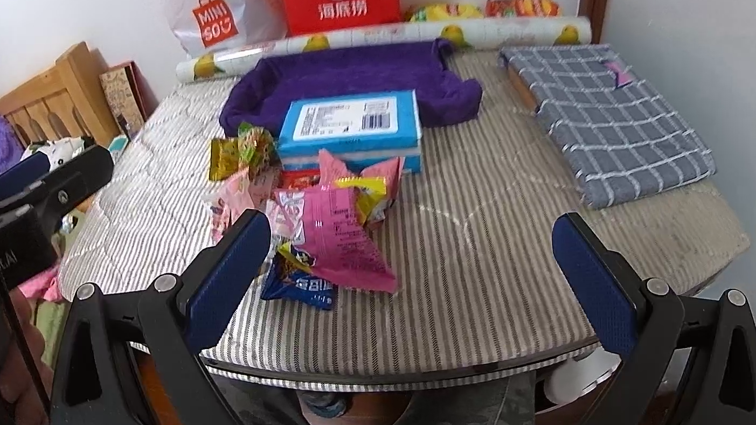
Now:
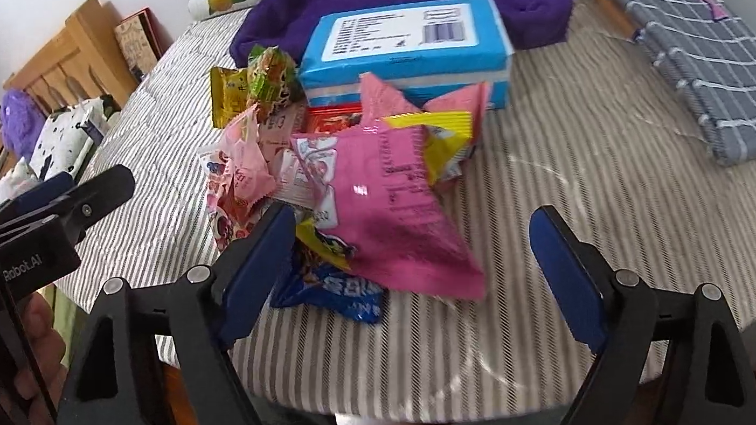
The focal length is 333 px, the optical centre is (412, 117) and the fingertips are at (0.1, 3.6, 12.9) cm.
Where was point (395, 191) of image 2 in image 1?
[338, 224]
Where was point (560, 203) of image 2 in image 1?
[452, 238]
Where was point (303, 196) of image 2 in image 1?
[282, 229]
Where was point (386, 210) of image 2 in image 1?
[333, 235]
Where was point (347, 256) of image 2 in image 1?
[311, 264]
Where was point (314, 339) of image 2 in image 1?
[289, 321]
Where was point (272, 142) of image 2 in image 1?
[258, 194]
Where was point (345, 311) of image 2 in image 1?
[309, 301]
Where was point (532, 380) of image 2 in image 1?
[430, 346]
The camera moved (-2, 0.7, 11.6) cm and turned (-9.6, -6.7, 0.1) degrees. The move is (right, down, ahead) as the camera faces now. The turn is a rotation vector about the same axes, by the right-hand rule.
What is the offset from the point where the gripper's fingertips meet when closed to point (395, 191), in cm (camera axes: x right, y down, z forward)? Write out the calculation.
In image 1: (338, 224)
Lens distortion: too large to triangulate
Estimated depth ≈ 14.7 cm
Right of the camera = (x − centre x) × depth / focal length = (395 − 412) × 14.7 / 333 = -0.8 cm
Down from the camera = (y − centre y) × depth / focal length = (191 − 117) × 14.7 / 333 = 3.3 cm
Offset = (right, down, depth) − fingertips = (-0.8, 3.3, 14.7) − (0.1, 3.6, 12.9) = (-0.9, -0.3, 1.8) cm
Between the fingers? no
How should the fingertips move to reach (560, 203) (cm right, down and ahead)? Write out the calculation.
In image 1: (452, 238)
Lens distortion: too large to triangulate
Estimated depth ≈ 19.2 cm
Right of the camera ≈ 9.4 cm
Down from the camera ≈ 5.5 cm
Offset = (right, down, depth) − fingertips = (9.4, 5.5, 19.2) − (0.1, 3.6, 12.9) = (9.3, 1.9, 6.3) cm
Between the fingers? no
